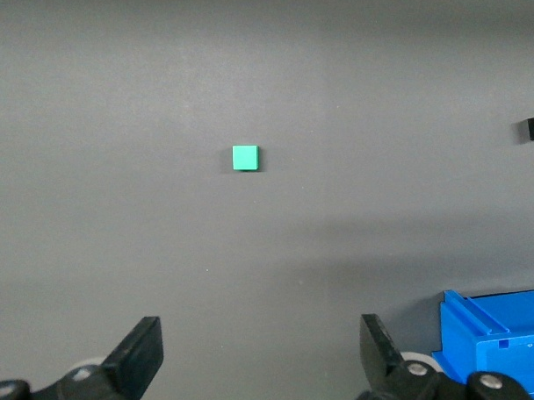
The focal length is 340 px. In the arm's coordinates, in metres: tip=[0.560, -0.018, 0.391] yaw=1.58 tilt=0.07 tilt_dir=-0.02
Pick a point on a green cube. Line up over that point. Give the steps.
Green cube: pixel (244, 153)
Where the gripper would land: (278, 209)
Gap right in the picture ≈ -0.049 m
Gap up in the picture ≈ 0.089 m
Picture right, in the arm's axes = (cos(yaw), sin(yaw)) = (cos(1.58), sin(1.58)) = (-0.009, 1.000)
Picture up, in the arm's axes = (-sin(yaw), cos(yaw)) = (-1.000, -0.009)
Move = gap right * picture right + gap up * picture up = -0.049 * (-0.009, 1.000) + 0.089 * (-1.000, -0.009) = (-0.089, -0.050) m
Target = tip + move = (0.560, -0.018) + (-0.089, -0.050) = (0.471, -0.068) m
Length of the move = sqrt((-0.089)^2 + (-0.050)^2) = 0.102 m
Lined up before moving (within 0.02 m)? 0.102 >= 0.02, so no
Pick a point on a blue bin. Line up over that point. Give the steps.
Blue bin: pixel (508, 333)
Where the gripper would land: (278, 209)
Gap right in the picture ≈ 0.310 m
Gap up in the picture ≈ -0.156 m
Picture right, in the arm's axes = (cos(yaw), sin(yaw)) = (cos(1.58), sin(1.58)) = (-0.009, 1.000)
Picture up, in the arm's axes = (-sin(yaw), cos(yaw)) = (-1.000, -0.009)
Move = gap right * picture right + gap up * picture up = 0.310 * (-0.009, 1.000) + (-0.156) * (-1.000, -0.009) = (0.153, 0.311) m
Target = tip + move = (0.560, -0.018) + (0.153, 0.311) = (0.713, 0.293) m
Length of the move = sqrt(0.153^2 + 0.311^2) = 0.347 m
Lined up before moving (within 0.02 m)? 0.347 >= 0.02, so no
